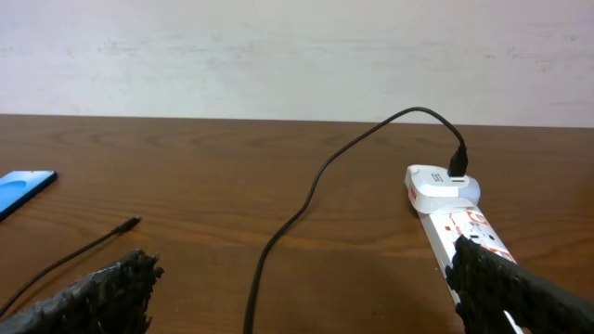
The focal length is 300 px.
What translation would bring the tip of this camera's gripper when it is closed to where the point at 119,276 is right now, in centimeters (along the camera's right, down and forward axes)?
(-4.5, -0.6, -1.7)

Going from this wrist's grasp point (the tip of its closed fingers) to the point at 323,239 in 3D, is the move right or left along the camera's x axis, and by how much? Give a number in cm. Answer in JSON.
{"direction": "right", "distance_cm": 3.2}

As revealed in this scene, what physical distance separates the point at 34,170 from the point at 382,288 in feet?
1.780

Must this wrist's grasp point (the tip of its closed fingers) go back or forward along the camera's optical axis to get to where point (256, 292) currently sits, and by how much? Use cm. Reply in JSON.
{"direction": "forward", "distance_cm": 18.2}

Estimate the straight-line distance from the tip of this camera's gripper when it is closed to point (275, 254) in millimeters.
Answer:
230

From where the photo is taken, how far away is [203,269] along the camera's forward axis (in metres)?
0.302

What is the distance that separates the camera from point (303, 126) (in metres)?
0.592

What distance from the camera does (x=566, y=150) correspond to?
0.484 m

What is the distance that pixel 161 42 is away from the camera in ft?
1.861

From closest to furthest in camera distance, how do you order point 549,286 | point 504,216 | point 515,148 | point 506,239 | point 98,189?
point 549,286 < point 506,239 < point 504,216 < point 98,189 < point 515,148

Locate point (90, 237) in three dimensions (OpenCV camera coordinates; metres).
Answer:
(-0.234, 0.083, 0.343)

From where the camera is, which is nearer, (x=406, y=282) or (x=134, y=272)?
(x=134, y=272)

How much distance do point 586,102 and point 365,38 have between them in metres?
0.430

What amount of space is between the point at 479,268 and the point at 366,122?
539 millimetres

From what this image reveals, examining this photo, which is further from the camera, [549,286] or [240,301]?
[240,301]

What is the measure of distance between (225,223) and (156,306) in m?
0.116

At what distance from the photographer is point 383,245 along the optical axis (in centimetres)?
32.2

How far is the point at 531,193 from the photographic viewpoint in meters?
0.391

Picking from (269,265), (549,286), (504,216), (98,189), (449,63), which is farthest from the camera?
(449,63)

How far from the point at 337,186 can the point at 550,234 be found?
24.5 centimetres

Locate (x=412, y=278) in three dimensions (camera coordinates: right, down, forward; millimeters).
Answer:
(113, 108, 285)

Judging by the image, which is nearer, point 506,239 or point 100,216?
point 506,239

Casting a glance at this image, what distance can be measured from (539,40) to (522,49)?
0.088ft

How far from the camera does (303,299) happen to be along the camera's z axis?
270mm

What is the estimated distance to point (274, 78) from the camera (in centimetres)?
58.2

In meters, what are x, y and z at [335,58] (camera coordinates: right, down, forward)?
(0.076, -0.196, 0.553)

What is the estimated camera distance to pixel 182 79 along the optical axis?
0.599 meters
